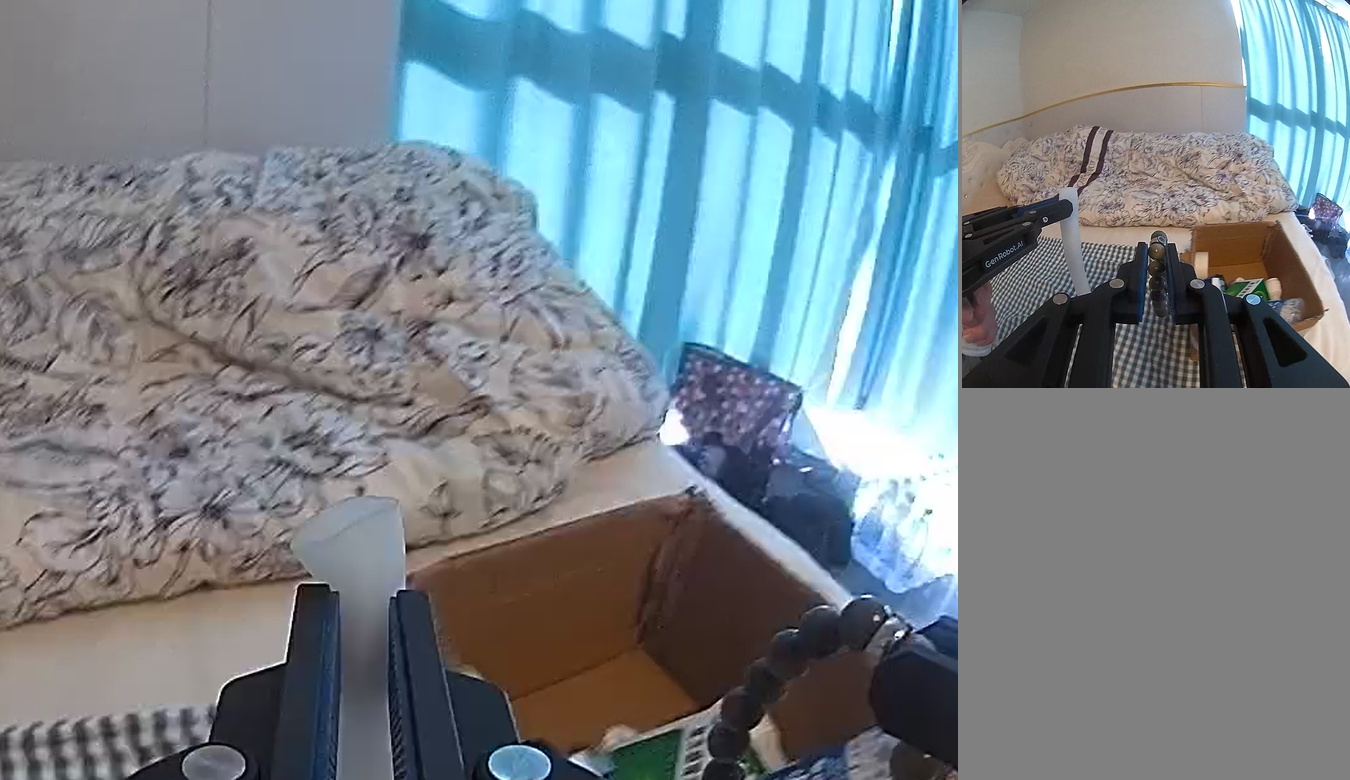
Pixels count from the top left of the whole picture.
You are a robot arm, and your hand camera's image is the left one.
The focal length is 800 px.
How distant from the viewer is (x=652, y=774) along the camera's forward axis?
37.9 cm

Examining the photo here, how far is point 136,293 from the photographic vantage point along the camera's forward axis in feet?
2.54

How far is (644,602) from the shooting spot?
1.785ft

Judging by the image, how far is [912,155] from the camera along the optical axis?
2.00 meters

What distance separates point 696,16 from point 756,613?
1.54 metres

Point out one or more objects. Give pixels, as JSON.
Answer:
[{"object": "curved shoehorn-like strip", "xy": [351, 767]}]

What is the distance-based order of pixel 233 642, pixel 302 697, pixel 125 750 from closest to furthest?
pixel 302 697 → pixel 125 750 → pixel 233 642

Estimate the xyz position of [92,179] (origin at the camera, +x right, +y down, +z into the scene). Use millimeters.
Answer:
(-452, -256, 843)

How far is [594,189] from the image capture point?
65.25 inches

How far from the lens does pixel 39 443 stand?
1.960 feet

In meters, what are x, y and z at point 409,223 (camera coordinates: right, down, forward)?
(-0.075, -0.181, 0.859)

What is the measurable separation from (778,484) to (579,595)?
1526 mm

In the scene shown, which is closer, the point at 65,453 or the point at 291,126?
the point at 65,453

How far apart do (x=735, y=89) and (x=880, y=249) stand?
0.76 m

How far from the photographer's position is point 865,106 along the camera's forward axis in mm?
1949

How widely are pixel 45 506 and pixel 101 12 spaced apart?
852 millimetres

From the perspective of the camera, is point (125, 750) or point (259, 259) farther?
point (259, 259)

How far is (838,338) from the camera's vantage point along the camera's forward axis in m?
2.27
